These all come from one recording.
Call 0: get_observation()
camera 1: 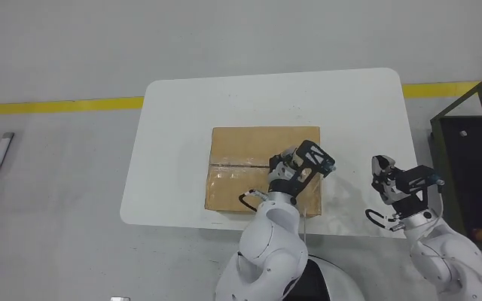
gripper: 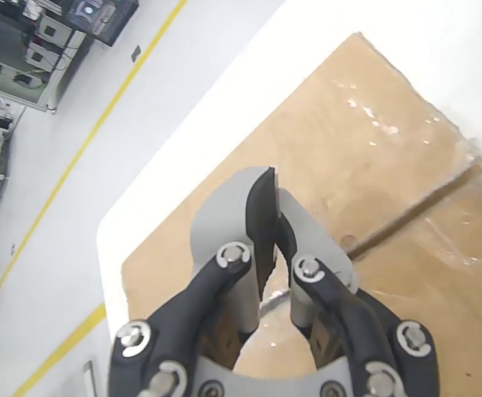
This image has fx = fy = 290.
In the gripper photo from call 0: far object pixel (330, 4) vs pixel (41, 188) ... pixel (41, 188)
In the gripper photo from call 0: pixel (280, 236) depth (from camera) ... 115 millimetres
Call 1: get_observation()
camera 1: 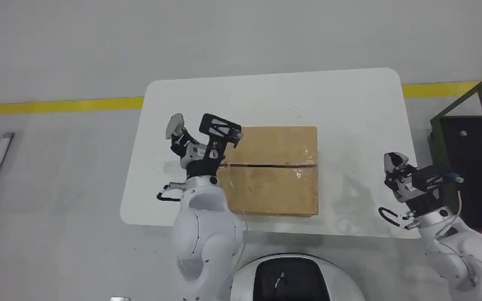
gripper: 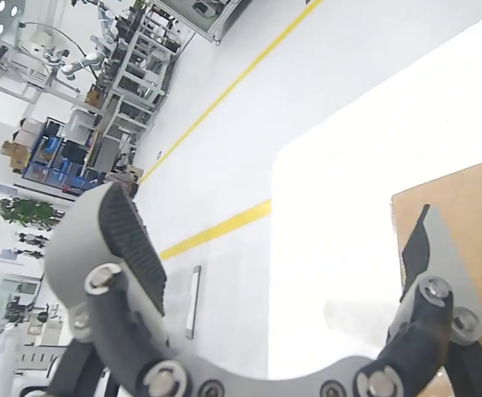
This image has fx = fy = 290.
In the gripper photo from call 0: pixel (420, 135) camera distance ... 143 millimetres
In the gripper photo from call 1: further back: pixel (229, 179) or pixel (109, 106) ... pixel (109, 106)
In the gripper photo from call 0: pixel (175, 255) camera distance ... 268 millimetres
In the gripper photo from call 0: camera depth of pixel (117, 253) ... 677 millimetres
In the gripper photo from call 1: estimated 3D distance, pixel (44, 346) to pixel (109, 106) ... 3666 millimetres
